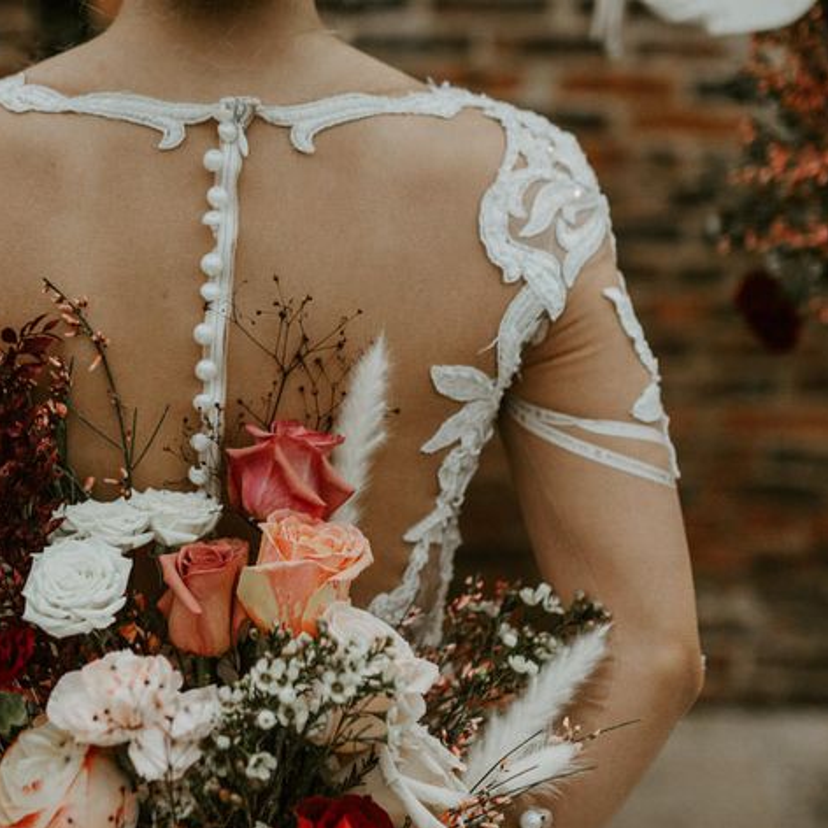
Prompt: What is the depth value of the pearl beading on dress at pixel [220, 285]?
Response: 41.9 inches.

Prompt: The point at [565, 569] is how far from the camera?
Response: 44.3 inches.

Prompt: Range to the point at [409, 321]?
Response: 42.3 inches.

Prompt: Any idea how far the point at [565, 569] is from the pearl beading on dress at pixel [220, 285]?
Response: 9.1 inches.

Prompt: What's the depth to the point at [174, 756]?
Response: 36.1 inches.

